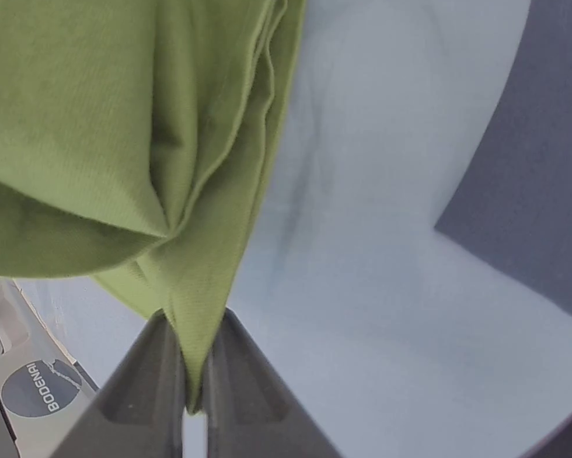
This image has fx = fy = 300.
Are the camera and the spot at pixel (x=84, y=316) separated by more than 5in? Write 1 for yes and 0 for no.
Answer:
1
the depth at the spot at pixel (x=288, y=151)?
Answer:
about 4.1in
Let me know the depth of the spot at pixel (x=391, y=308).
Answer:
about 3.7in
I need to know if the spot at pixel (x=341, y=357) is closer than 8.6in to the camera. Write 1 for yes and 0 for no.
Answer:
1
I'd like to know which is nearer the camera: the spot at pixel (x=259, y=254) or the spot at pixel (x=35, y=330).
Answer:
the spot at pixel (x=259, y=254)
How far into the scene is the spot at pixel (x=302, y=15), counting from the camera?
Answer:
about 3.5in
